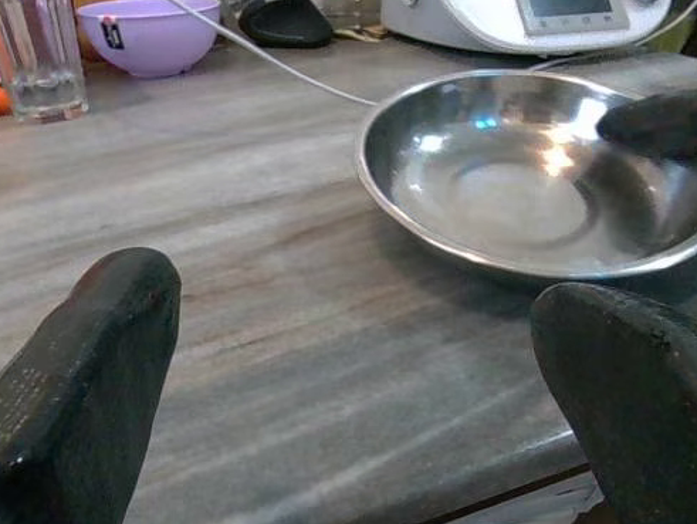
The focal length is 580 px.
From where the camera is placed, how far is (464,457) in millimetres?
168

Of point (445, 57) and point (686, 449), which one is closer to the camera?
point (686, 449)

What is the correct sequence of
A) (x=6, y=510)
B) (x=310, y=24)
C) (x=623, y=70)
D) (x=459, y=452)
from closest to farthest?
(x=6, y=510), (x=459, y=452), (x=623, y=70), (x=310, y=24)

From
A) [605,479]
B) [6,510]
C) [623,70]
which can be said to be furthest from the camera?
[623,70]

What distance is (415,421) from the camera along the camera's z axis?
179mm

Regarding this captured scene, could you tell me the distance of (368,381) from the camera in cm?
19.3

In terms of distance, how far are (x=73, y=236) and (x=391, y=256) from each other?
6.22 inches

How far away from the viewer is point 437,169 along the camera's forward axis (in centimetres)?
31.0

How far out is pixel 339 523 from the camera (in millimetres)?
154

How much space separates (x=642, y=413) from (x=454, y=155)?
0.25 meters

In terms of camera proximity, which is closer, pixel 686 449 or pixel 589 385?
pixel 686 449

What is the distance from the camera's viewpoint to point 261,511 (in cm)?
15.3

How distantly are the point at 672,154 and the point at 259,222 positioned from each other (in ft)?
0.65

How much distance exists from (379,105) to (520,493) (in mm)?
193

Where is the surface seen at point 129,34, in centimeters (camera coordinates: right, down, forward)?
(-19.7, -20.5, 51.2)

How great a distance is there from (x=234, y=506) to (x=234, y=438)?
2.3 cm

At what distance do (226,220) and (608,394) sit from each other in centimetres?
23.6

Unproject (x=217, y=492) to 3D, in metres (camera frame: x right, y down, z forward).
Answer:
(-0.036, 0.063, 0.158)

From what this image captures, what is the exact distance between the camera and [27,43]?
414 mm

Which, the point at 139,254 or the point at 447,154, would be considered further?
the point at 447,154

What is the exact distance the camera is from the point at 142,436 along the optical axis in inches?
3.32

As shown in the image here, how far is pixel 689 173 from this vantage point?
26.6 centimetres

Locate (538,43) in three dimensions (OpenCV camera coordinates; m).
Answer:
(0.182, -0.210, 0.558)
